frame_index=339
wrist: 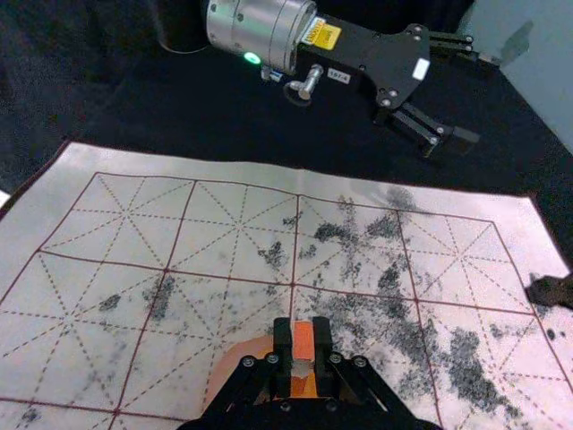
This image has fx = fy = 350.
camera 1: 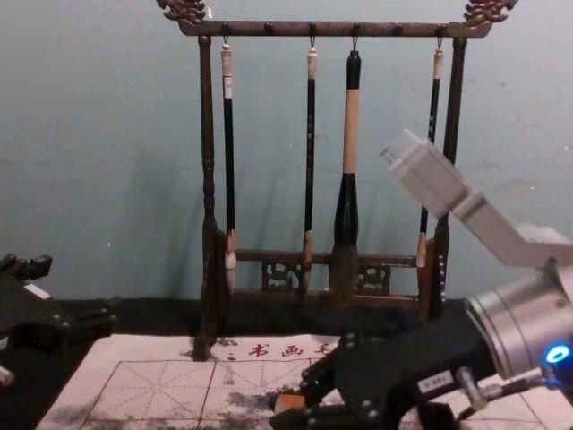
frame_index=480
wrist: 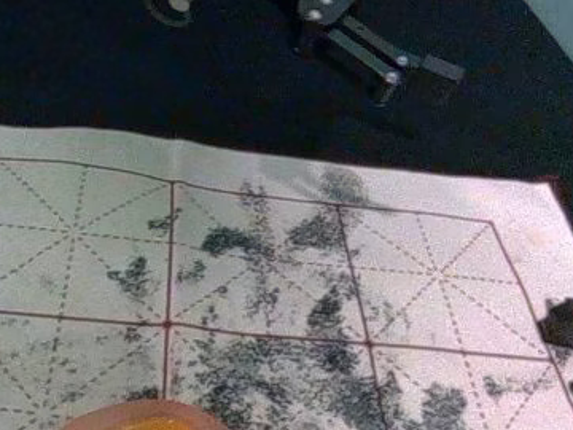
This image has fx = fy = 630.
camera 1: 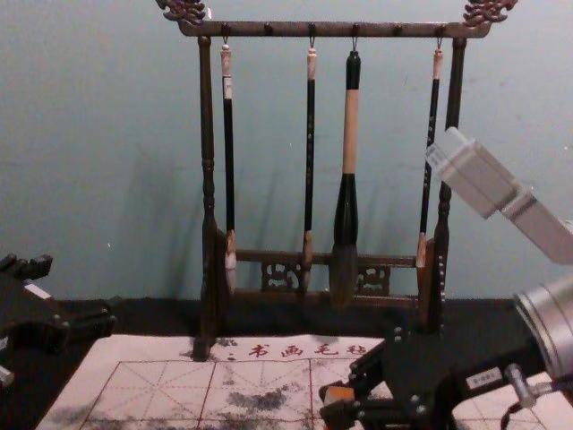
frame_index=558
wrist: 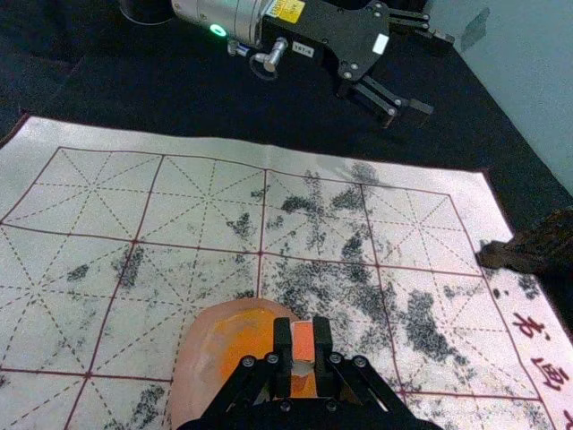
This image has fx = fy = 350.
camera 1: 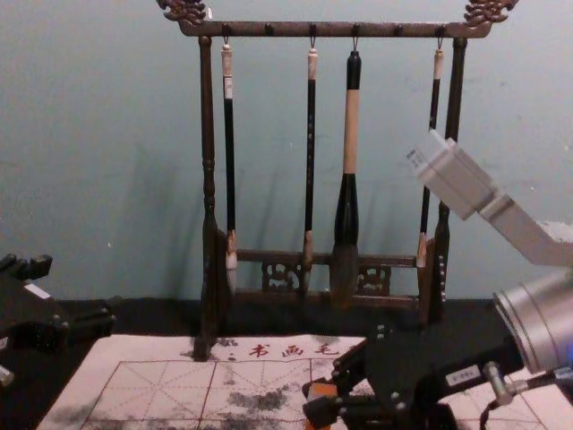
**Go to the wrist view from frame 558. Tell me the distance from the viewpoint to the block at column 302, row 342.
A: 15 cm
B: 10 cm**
A

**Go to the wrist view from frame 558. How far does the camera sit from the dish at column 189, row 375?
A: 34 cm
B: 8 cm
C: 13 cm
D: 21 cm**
D

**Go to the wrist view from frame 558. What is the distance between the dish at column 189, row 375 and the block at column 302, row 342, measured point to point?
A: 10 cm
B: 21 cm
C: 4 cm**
A

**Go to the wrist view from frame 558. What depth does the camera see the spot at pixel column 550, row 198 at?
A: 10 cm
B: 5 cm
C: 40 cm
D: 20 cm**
C

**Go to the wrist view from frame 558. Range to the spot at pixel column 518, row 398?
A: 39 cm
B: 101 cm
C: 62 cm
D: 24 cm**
D

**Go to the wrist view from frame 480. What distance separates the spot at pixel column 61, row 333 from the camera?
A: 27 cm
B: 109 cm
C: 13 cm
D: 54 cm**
A

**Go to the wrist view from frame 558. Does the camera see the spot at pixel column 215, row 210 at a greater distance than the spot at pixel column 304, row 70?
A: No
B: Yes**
A

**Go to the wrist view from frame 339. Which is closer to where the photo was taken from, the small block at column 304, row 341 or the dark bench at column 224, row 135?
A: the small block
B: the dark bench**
A

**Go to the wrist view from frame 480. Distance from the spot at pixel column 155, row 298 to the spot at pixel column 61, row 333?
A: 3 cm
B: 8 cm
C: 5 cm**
C

